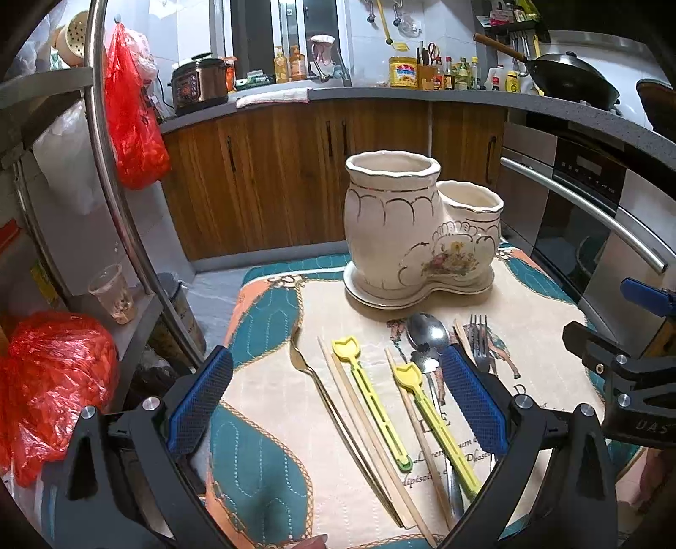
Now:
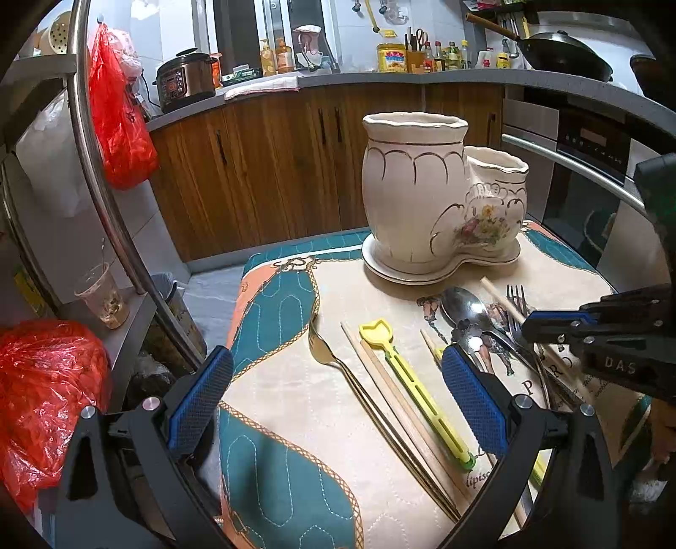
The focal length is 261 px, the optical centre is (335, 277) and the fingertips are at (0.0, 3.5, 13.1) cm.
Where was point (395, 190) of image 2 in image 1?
[368, 229]
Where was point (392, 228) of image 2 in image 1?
[367, 259]
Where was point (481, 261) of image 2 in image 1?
[450, 289]
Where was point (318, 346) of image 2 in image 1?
[296, 356]
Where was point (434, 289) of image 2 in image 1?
[402, 313]
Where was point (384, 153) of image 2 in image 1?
[360, 196]
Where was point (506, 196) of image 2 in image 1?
[476, 233]
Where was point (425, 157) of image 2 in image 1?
[394, 202]
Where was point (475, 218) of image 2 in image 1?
[443, 253]
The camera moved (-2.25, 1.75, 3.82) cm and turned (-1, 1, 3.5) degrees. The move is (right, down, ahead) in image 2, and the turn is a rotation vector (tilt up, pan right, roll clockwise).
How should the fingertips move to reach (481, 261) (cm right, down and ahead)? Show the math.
In image 1: (450, 289)
Lens distortion: too large to triangulate
Depth ≈ 23.0 cm
Right of the camera ≈ 14.5 cm
Down from the camera ≈ -1.6 cm
From the fingertips = (right, down, depth) − fingertips = (14.5, -1.6, 23.0) − (0.0, 3.5, 13.1) = (14.5, -5.1, 9.9) cm
Between the fingers? no
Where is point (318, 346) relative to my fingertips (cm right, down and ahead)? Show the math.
In image 1: (296, 356)
Lens distortion: small
With the camera's turn undone = (296, 356) rotated by (1, -1, -3.5) degrees = (296, 354)
Parallax in x = 296 − 318 = -22 px
Pixels from centre = 296 − 335 = -39 px
Depth = (focal length × move right − pixels from centre × move ahead) / parallax = (261 × (-2.25) − (-39) × 3.82) / (-22) = (-587.25 − (-148.98)) / (-22) = -438.27 / (-22) = 19.9 cm
Right of the camera = (x − centre x) × depth / focal length = (318 − 335) × 19.9 / 261 = -1.3 cm
Down from the camera = (y − centre y) × depth / focal length = (346 − 277) × 19.9 / 261 = 5.3 cm
From the fingertips = (right, down, depth) − fingertips = (-1.3, 5.3, 19.9) − (0.0, 3.5, 13.1) = (-1.3, 1.8, 6.8) cm
Between the fingers? no
